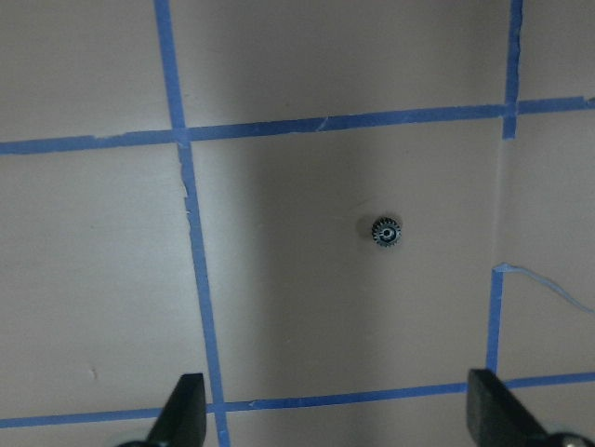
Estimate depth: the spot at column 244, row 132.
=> Roughly 316 millimetres.
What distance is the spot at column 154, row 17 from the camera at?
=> Roughly 293 millimetres.
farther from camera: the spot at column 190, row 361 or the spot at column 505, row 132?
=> The spot at column 190, row 361.
